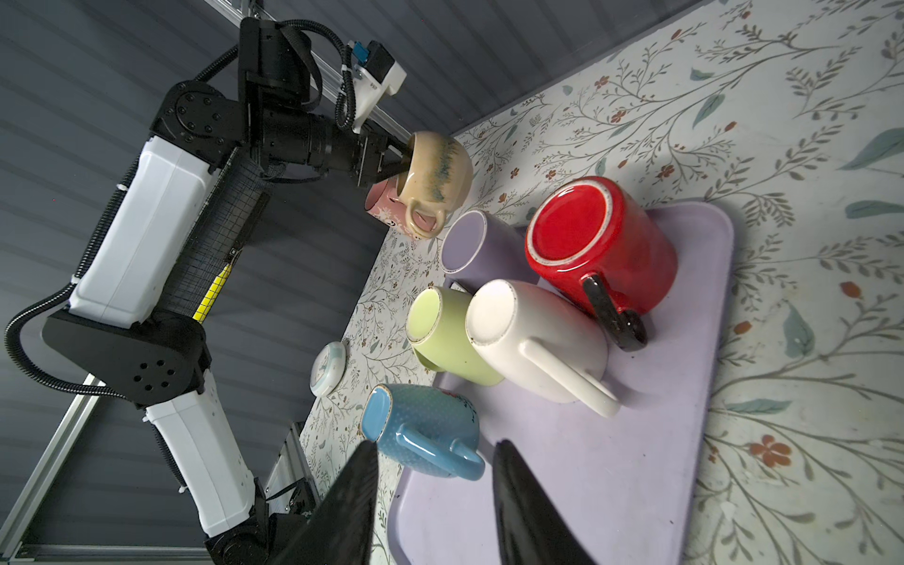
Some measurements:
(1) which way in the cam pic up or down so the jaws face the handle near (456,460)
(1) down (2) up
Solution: (1)
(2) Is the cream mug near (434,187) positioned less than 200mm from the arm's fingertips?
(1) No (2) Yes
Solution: (1)
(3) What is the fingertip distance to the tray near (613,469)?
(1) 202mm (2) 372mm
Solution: (1)
